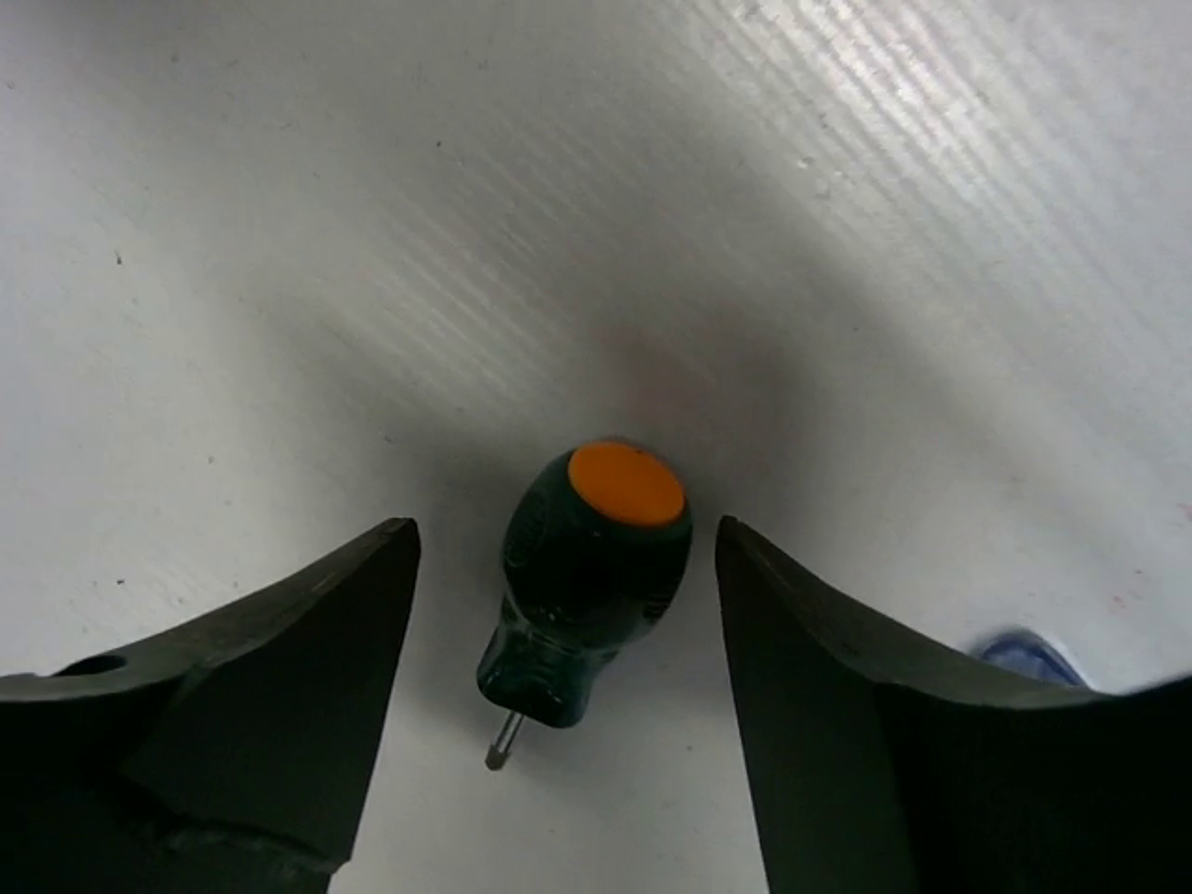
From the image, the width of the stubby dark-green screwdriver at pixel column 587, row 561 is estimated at 3cm.
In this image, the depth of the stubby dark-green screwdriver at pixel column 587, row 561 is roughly 12cm.
